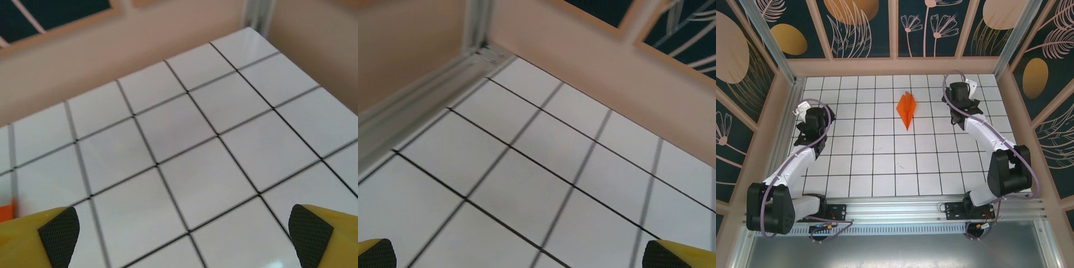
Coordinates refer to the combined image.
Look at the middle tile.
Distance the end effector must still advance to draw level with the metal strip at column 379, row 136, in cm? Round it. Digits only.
22
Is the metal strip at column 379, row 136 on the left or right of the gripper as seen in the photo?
left
